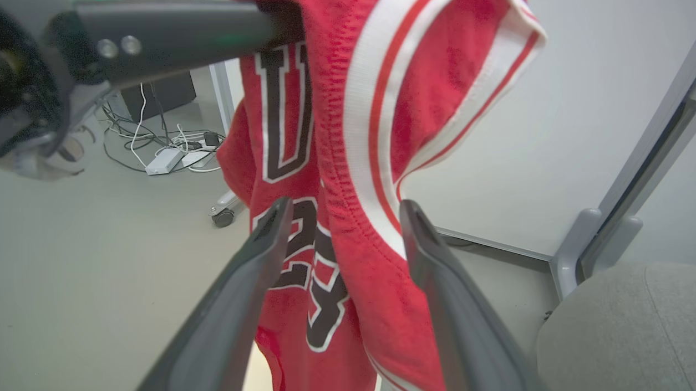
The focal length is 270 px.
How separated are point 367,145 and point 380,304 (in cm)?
6.9

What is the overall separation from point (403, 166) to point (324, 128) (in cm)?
4.1

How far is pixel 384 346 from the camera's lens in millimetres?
125

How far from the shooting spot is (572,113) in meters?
0.492

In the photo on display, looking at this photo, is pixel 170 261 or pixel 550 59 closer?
pixel 550 59

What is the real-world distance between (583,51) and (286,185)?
22.93 inches

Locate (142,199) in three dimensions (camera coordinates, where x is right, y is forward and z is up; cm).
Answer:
(-74.7, 96.6, -1.3)

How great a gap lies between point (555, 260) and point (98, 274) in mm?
1184

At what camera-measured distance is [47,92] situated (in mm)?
66

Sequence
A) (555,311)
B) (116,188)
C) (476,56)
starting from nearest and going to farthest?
(476,56)
(555,311)
(116,188)

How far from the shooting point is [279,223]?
0.093m

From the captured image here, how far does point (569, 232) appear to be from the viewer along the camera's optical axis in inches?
24.32

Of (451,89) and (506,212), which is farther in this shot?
(506,212)

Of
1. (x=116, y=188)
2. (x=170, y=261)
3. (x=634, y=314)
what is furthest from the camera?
(x=116, y=188)

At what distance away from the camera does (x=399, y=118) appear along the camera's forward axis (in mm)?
106

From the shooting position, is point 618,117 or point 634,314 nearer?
point 634,314

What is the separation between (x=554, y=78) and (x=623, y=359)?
44.5 centimetres

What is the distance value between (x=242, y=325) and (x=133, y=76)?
0.254 ft

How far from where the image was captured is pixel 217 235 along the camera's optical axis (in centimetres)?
82.6

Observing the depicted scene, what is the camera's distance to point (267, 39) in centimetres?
8.9

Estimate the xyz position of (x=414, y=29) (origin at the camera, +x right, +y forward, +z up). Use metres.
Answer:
(0.021, 0.083, 0.052)

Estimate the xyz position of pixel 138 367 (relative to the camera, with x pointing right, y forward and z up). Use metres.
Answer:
(-0.420, 0.524, -0.346)

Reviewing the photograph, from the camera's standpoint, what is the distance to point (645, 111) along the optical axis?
0.445 metres
